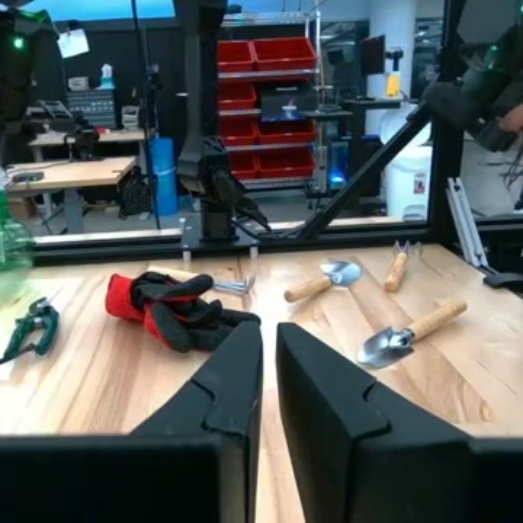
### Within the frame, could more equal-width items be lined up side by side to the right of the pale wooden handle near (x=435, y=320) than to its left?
no

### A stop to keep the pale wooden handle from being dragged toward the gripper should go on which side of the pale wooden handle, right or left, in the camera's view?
left

